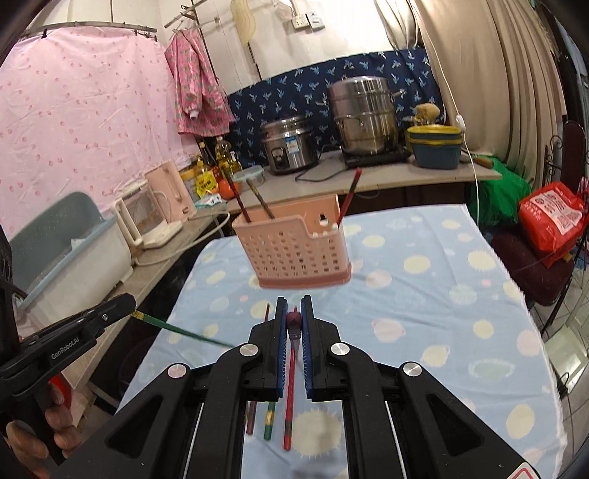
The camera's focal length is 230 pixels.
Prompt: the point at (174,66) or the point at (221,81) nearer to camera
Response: the point at (174,66)

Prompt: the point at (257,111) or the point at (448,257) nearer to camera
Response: the point at (448,257)

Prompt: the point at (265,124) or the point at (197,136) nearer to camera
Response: the point at (265,124)

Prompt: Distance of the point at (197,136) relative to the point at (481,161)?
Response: 143.2 centimetres

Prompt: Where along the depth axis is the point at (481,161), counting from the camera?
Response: 65.1 centimetres

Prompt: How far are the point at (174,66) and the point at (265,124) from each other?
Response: 73.5 centimetres

